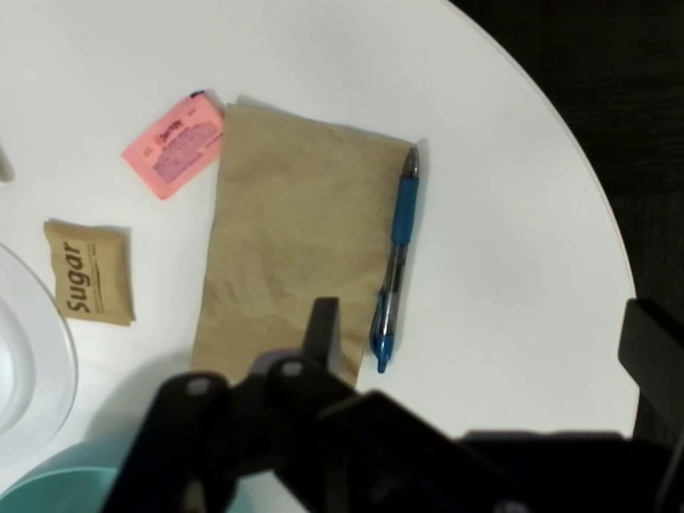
(1) Compare the depth of the surface at <17, 437> and the brown napkin at <298, 214>. Which is farther?
(1) the surface at <17, 437>
(2) the brown napkin at <298, 214>
Solution: 1
(2) Compare the depth of the pink packet at <178, 146> and the white plate at <56, 370>. Which is farther?
(1) the white plate
(2) the pink packet
Solution: 1
(3) Compare the depth of the surface at <682, 297> and the slim blue pen at <404, 214>. Which is farther?
(1) the slim blue pen at <404, 214>
(2) the surface at <682, 297>
Solution: 2
